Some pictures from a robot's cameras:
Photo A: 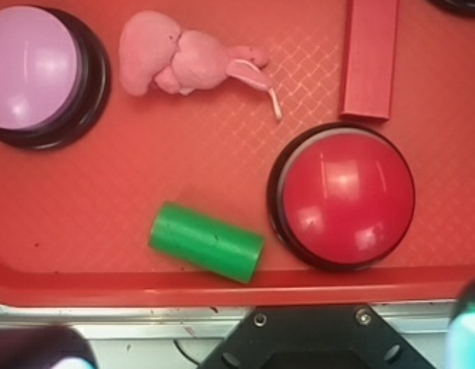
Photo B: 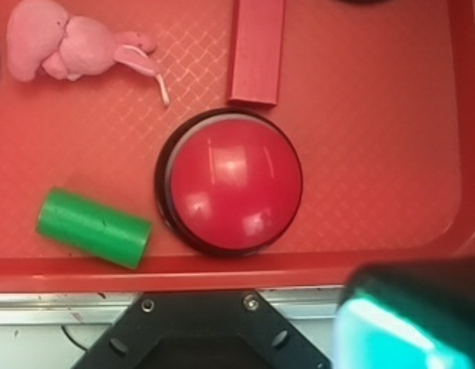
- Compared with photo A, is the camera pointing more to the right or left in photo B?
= right
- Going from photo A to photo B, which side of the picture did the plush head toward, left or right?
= left
